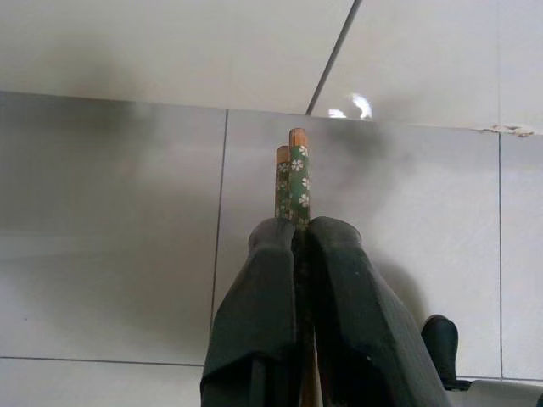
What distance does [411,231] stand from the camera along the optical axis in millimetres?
710

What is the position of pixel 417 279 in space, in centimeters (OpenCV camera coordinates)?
(29.4, 15.4, 70.3)

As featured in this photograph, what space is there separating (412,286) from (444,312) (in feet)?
0.275

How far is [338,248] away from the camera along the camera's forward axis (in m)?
0.075

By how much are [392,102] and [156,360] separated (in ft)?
2.099

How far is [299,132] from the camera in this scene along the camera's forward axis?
0.124 metres

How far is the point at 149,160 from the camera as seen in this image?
69.2 centimetres

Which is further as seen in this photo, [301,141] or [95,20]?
[95,20]

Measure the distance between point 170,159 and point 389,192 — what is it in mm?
458

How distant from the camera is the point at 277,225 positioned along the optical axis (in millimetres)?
95

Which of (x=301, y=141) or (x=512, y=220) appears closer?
(x=301, y=141)

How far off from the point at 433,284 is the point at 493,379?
0.221m

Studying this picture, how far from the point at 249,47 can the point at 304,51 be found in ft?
0.222

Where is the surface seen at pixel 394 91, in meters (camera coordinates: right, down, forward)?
(0.184, -0.173, 0.524)

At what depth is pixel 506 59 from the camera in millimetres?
407

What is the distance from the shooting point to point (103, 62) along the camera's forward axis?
49.3 cm

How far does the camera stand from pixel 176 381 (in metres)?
0.654

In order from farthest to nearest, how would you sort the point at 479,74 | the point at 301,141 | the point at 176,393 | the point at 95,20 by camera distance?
the point at 176,393 → the point at 479,74 → the point at 95,20 → the point at 301,141

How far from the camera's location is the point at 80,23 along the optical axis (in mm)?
395

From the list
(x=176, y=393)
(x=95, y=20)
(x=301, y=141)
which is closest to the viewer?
(x=301, y=141)

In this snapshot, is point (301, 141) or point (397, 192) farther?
point (397, 192)

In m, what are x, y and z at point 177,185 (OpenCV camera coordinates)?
(-0.195, -0.039, 0.691)

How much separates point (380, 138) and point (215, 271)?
43.9 centimetres
